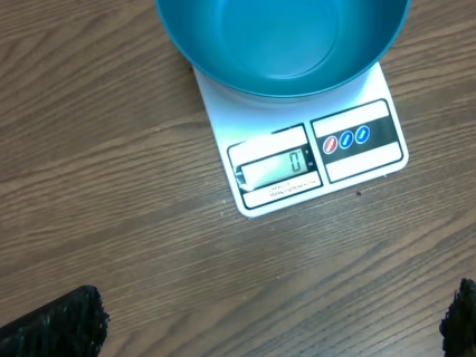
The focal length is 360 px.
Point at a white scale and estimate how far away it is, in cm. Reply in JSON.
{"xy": [307, 145], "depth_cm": 30.3}
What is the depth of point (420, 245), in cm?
31.5
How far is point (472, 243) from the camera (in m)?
0.317
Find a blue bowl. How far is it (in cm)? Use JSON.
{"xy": [283, 35], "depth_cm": 29.5}
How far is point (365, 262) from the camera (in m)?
0.313
